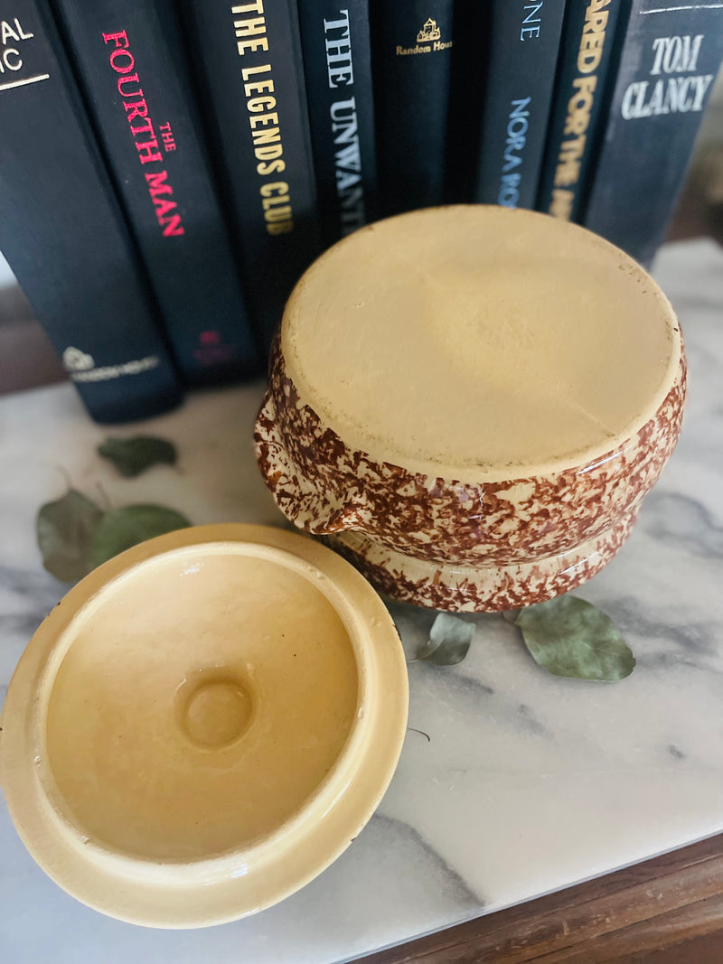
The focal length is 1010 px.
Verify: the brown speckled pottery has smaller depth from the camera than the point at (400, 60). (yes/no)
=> yes
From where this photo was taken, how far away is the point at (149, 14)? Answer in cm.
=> 34.5
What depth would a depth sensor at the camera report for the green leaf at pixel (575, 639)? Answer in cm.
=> 38.8
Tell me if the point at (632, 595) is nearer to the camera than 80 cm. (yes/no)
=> yes
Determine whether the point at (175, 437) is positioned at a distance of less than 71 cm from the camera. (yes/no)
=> yes
